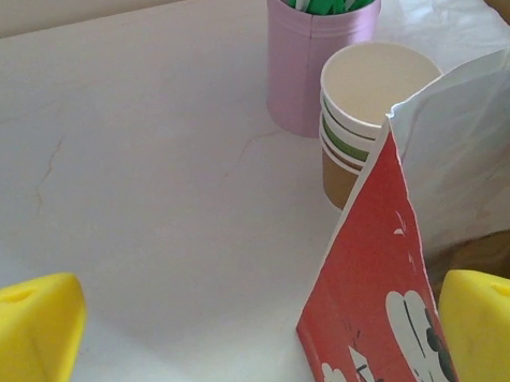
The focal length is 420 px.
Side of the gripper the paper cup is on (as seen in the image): right
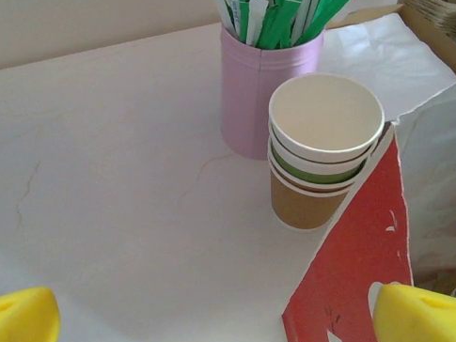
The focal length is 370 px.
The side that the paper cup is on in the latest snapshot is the right.
